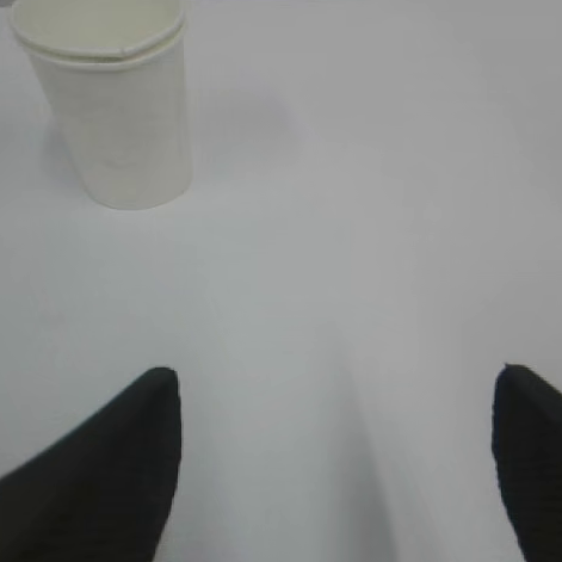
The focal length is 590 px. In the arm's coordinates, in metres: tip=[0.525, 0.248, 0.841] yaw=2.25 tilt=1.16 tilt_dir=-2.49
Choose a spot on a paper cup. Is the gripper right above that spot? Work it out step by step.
Paper cup: at (105, 48)
Spot straight below the gripper: (316, 559)
Gap right in the picture ≈ -0.086 m
Gap up in the picture ≈ 0.149 m
Picture right, in the arm's axes = (cos(yaw), sin(yaw)) = (cos(2.25), sin(2.25)) = (-0.628, 0.778)
Picture up, in the arm's axes = (-sin(yaw), cos(yaw)) = (-0.778, -0.628)
Move = gap right · picture right + gap up · picture up = -0.086 · (-0.628, 0.778) + 0.149 · (-0.778, -0.628) = (-0.062, -0.160) m
Target = tip + move = (0.525, 0.248) + (-0.062, -0.160) = (0.463, 0.088) m
Length of the move = √((-0.062)² + (-0.160)²) = 0.172 m
Lined up (within 0.02 m)? 0.172 ≥ 0.02, so no
